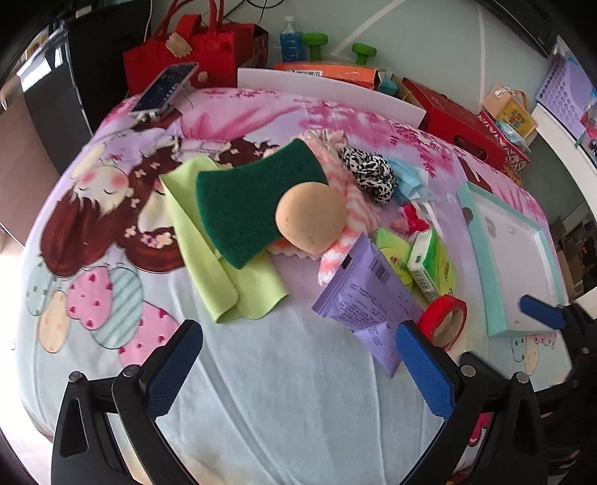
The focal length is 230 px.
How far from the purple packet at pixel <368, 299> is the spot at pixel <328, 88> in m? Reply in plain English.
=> Looks like 0.429 meters.
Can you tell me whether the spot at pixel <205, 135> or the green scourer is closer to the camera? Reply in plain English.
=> Going with the green scourer.
